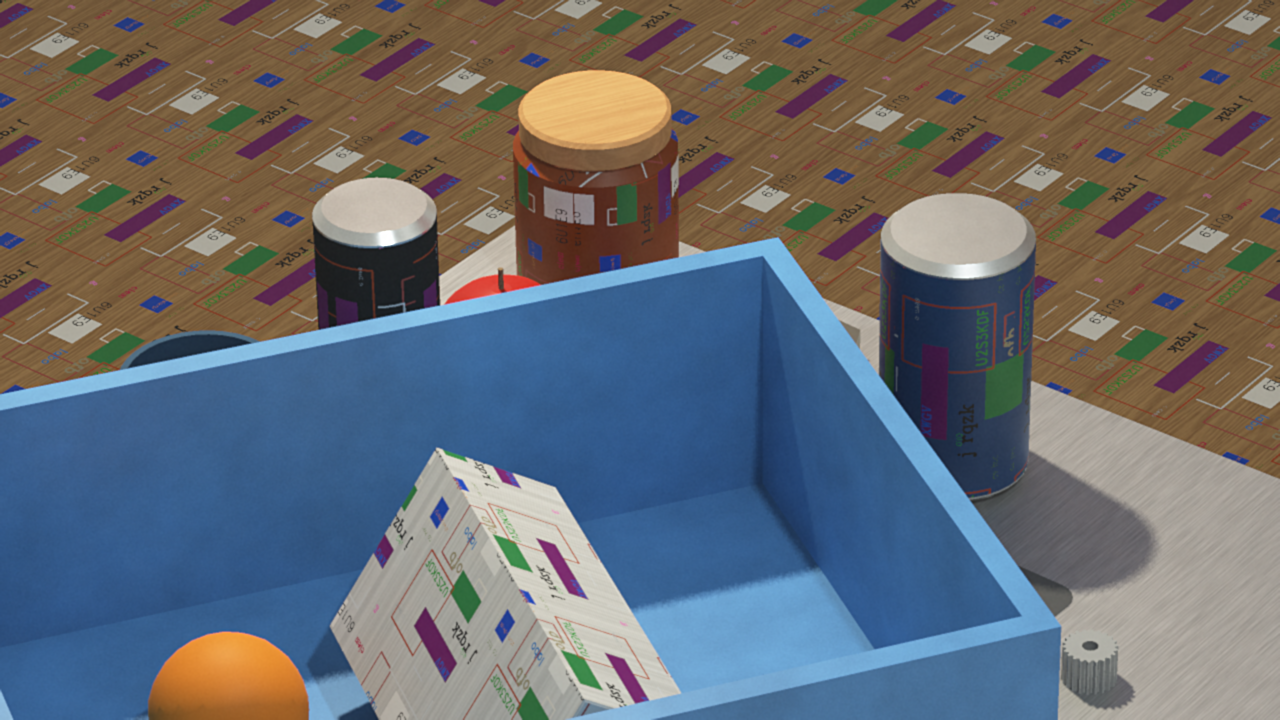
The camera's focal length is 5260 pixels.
Give me the depth of the can @ [961, 332]. Maybe 7.3 ft.
Give me the depth of the jar @ [594, 177]. Maybe 7.8 ft.
Give me the depth of the gear @ [1089, 662]. Maybe 7.1 ft.
Give me the depth of the surface at [274, 605]. Maybe 7.3 ft.
